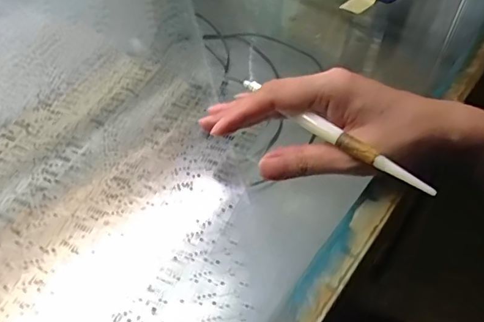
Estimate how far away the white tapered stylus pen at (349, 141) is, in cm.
28.0
